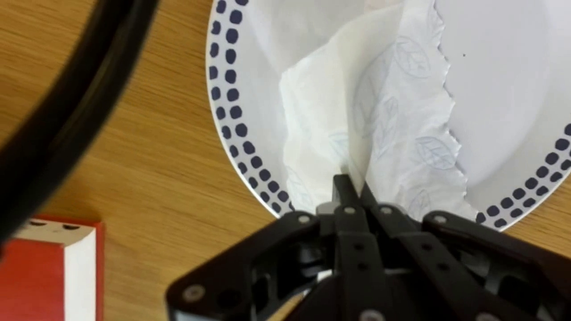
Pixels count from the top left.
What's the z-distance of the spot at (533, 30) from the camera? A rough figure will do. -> 22 cm
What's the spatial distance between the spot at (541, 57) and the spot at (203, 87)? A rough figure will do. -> 23 cm
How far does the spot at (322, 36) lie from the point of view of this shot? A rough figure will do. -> 21 cm
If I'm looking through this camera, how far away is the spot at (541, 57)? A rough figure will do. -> 22 cm
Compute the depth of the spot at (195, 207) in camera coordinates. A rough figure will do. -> 24 cm
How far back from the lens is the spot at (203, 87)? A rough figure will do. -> 22 cm
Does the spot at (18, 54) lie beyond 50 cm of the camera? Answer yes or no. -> No
